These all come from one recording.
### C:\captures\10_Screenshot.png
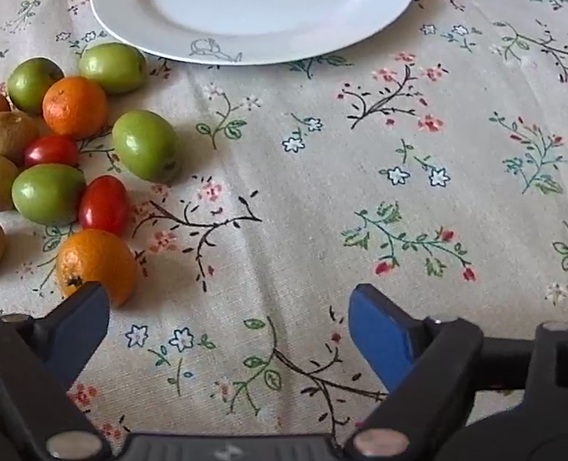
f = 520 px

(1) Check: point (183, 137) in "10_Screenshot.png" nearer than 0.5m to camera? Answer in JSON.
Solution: {"result": true}
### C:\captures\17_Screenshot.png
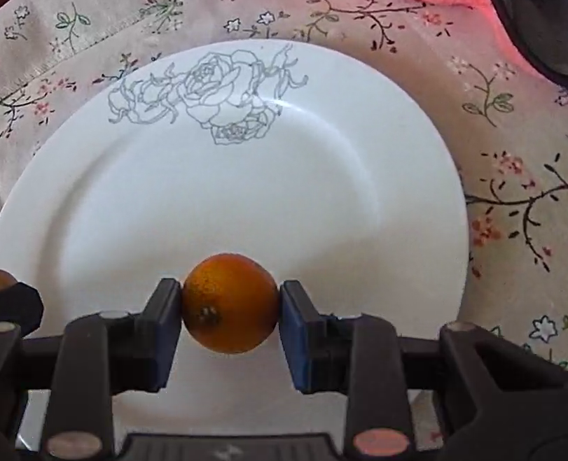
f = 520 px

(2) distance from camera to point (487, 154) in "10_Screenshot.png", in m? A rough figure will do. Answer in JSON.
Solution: {"result_m": 0.23}
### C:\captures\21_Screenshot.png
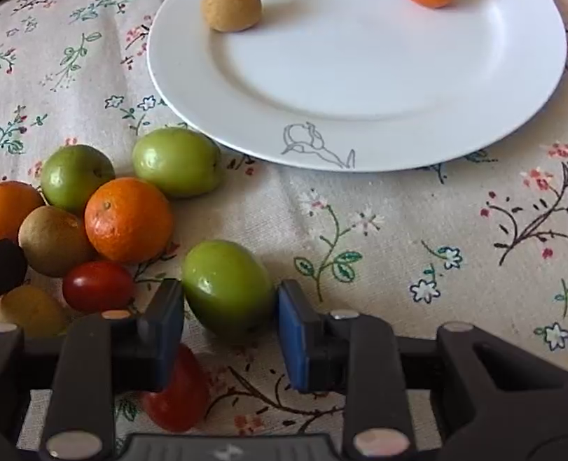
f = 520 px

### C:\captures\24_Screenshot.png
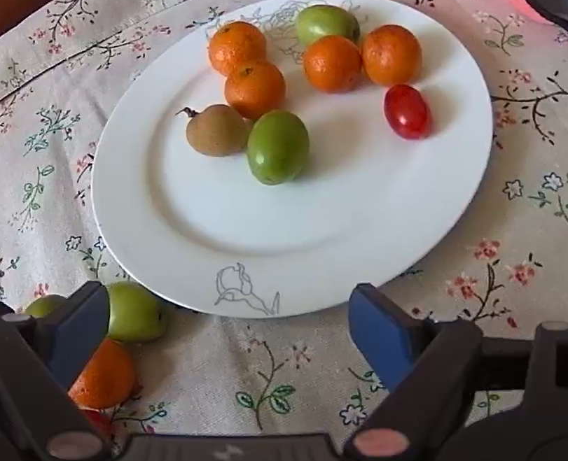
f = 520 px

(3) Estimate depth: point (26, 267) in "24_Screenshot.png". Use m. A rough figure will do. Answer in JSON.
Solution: {"result_m": 0.27}
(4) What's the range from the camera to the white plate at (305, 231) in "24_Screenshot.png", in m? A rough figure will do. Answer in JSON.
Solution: {"result_m": 0.23}
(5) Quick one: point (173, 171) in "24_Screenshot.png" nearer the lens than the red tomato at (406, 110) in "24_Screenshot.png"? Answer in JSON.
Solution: {"result": false}
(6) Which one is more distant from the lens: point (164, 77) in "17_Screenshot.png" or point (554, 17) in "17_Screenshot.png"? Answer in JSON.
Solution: {"result": "point (164, 77) in \"17_Screenshot.png\""}
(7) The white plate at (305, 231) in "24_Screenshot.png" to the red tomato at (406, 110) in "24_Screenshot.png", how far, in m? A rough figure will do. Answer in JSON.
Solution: {"result_m": 0.07}
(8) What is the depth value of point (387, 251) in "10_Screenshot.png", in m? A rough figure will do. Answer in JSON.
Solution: {"result_m": 0.21}
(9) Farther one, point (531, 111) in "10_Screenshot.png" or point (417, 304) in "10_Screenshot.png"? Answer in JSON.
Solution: {"result": "point (531, 111) in \"10_Screenshot.png\""}
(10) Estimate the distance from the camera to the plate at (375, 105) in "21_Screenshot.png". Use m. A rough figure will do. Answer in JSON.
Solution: {"result_m": 0.21}
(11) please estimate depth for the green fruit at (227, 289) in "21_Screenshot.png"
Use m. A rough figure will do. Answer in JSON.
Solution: {"result_m": 0.15}
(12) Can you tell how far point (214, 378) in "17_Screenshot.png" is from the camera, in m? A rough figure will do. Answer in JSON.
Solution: {"result_m": 0.18}
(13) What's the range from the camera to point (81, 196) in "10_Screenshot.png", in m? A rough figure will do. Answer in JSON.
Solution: {"result_m": 0.21}
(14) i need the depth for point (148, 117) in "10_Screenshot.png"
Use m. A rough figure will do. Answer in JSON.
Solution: {"result_m": 0.22}
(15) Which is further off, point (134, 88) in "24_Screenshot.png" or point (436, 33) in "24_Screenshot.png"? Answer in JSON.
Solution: {"result": "point (134, 88) in \"24_Screenshot.png\""}
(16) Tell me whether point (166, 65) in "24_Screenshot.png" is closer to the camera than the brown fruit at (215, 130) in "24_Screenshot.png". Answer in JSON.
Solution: {"result": false}
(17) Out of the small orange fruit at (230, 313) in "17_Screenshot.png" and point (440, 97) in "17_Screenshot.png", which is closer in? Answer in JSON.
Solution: {"result": "small orange fruit at (230, 313) in \"17_Screenshot.png\""}
